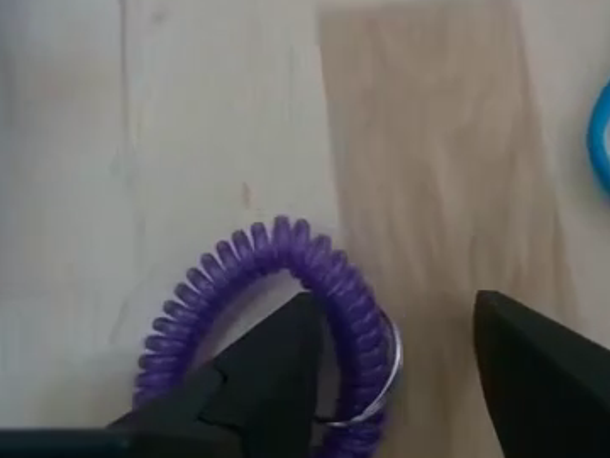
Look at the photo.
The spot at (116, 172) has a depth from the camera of 11.5 cm.
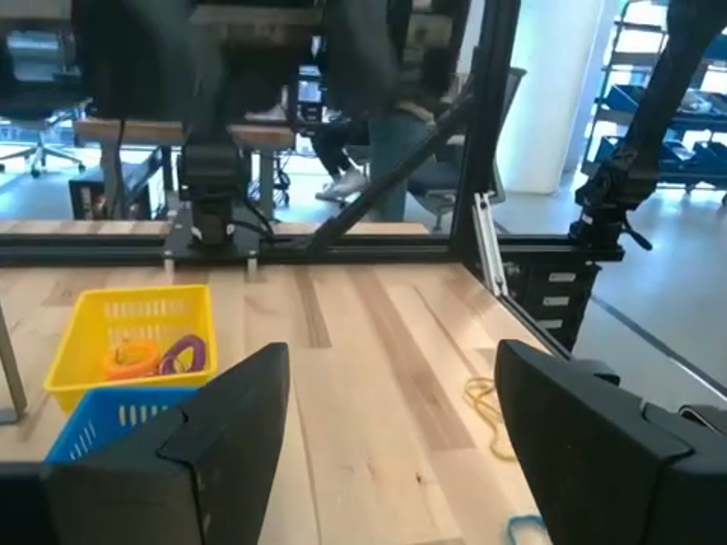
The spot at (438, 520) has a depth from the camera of 31.7 cm.
